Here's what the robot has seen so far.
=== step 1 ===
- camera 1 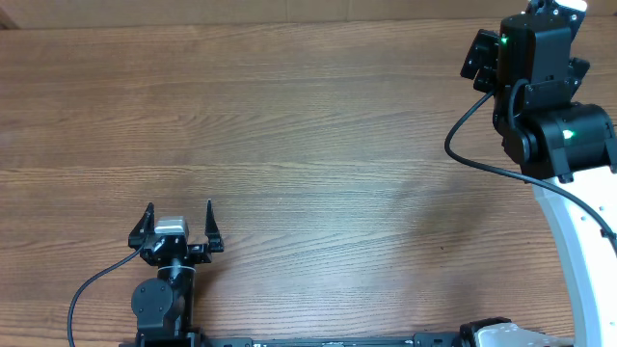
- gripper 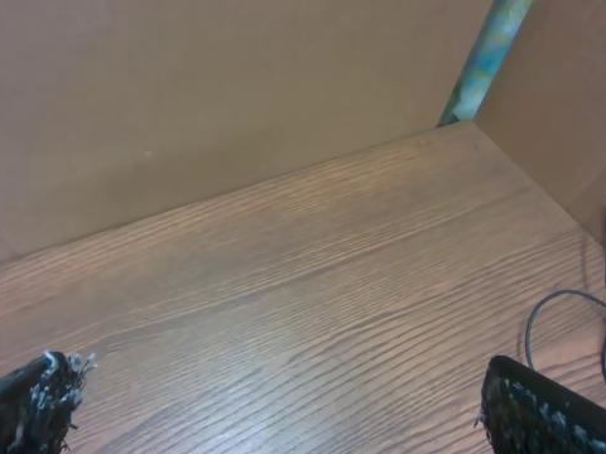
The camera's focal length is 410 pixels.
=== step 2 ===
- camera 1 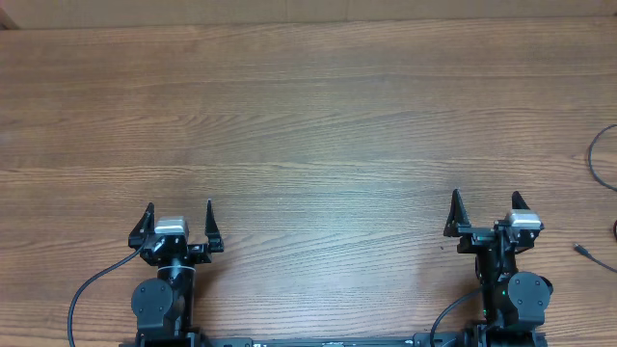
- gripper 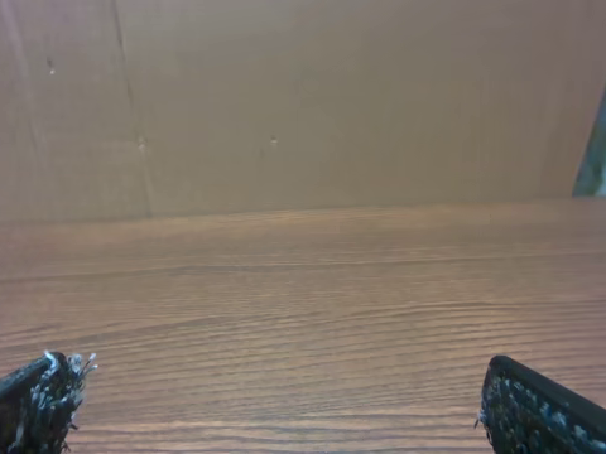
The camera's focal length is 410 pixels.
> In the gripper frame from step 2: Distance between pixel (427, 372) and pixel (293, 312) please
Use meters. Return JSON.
{"value_m": 0.137}
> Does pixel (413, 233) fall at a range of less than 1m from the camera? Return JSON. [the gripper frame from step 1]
{"value": true}
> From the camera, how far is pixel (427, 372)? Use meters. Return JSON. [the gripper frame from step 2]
{"value_m": 0.336}
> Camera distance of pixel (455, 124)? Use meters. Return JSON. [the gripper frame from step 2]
{"value_m": 0.599}
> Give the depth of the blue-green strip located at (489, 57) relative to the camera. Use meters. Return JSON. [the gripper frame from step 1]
{"value_m": 0.632}
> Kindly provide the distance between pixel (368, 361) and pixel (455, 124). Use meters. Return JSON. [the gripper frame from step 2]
{"value_m": 0.398}
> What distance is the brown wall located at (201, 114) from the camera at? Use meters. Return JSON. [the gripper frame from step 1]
{"value_m": 0.477}
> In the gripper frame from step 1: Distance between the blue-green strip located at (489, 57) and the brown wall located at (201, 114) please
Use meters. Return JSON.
{"value_m": 0.450}
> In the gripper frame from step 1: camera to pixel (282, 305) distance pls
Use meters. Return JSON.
{"value_m": 0.502}
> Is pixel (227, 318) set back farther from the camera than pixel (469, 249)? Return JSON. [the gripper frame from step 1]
{"value": false}
